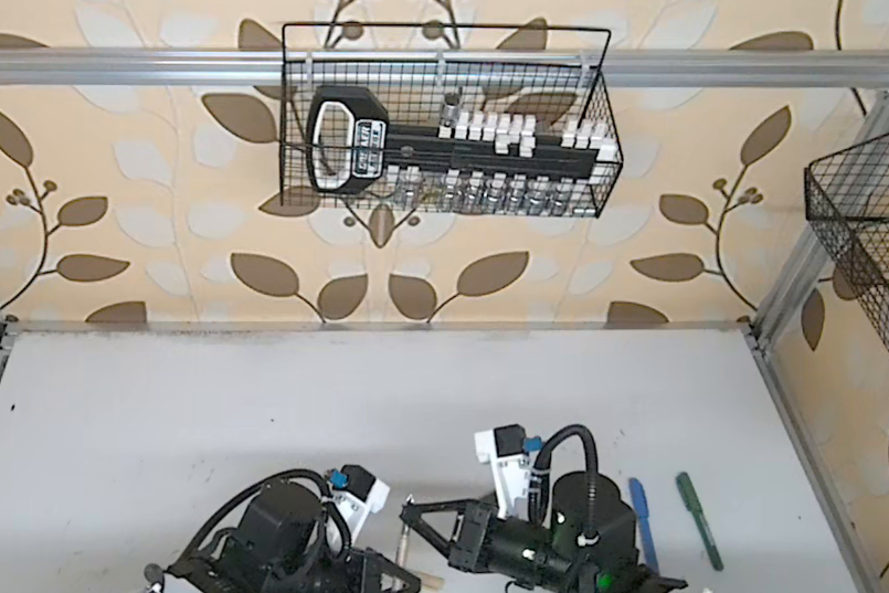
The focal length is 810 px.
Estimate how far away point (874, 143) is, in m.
0.834
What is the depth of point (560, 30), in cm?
92.4
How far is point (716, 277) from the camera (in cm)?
118.7
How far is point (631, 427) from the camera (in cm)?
111.1
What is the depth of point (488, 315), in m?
1.229
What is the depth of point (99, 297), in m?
1.231
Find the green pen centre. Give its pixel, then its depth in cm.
(684, 482), 104.6 cm
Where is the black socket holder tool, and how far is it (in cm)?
(350, 144), 85.0 cm
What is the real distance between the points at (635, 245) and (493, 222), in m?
0.202
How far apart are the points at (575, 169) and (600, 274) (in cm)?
36.7
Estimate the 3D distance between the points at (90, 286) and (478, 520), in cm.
73.7
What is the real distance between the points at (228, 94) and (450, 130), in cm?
29.9
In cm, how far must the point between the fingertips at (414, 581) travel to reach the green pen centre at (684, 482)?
43.2
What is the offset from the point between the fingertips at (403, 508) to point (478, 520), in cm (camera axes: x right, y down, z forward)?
6.1, 0.0, -9.1
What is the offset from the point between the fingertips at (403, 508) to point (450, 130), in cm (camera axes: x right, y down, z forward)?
4.7, -38.7, -0.5
